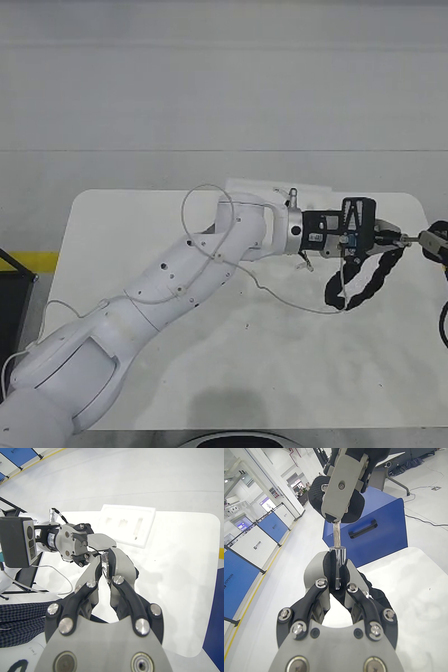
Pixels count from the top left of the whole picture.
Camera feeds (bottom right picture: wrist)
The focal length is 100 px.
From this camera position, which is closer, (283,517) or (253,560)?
(253,560)

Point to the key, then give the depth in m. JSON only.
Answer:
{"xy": [337, 537], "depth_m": 0.116}

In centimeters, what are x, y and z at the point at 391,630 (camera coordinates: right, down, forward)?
(3.6, 4.6, 6.2)

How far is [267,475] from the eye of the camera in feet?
14.766

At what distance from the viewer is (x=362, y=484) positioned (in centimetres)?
10.3

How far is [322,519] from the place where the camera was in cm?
355.4

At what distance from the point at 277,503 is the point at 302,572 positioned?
5.303 meters

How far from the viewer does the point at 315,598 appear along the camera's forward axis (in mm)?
81

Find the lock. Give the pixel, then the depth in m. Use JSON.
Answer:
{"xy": [337, 557], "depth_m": 0.114}

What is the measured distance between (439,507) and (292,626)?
2.164 m

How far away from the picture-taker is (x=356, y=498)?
10.8cm

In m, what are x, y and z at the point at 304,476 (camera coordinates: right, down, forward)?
(-1.926, -5.143, 6.106)

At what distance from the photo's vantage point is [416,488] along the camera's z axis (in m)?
2.017

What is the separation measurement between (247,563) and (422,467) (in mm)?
5588

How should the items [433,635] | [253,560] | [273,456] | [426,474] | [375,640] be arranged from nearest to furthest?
[375,640] < [433,635] < [426,474] < [253,560] < [273,456]

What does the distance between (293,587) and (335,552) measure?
1969mm

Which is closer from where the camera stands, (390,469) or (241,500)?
(390,469)

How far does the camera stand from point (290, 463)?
5.531 meters

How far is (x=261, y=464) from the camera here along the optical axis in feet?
13.552
